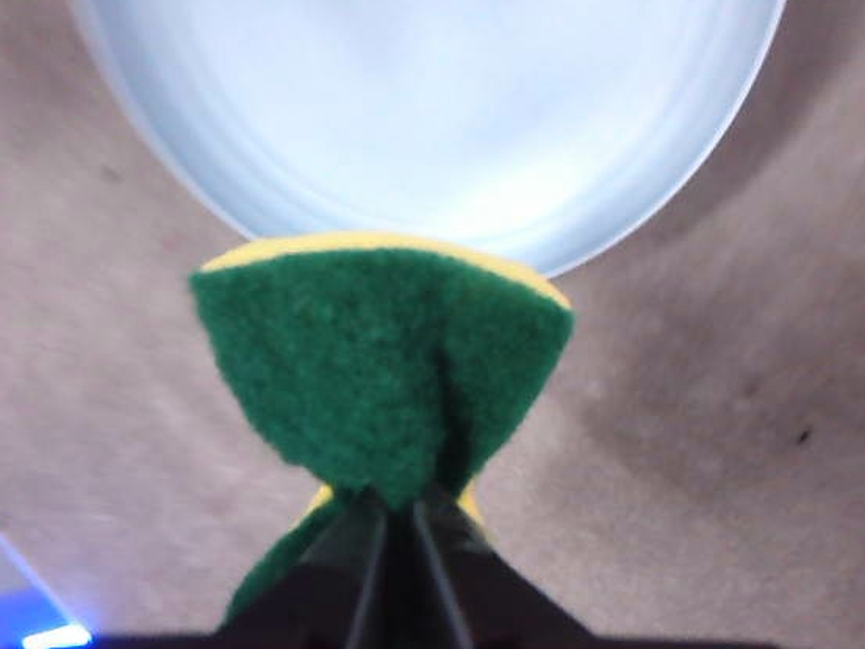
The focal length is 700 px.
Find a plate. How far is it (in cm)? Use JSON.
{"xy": [521, 124], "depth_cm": 27.8}
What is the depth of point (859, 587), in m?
0.252
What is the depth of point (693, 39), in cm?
25.9
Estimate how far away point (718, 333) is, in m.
0.264
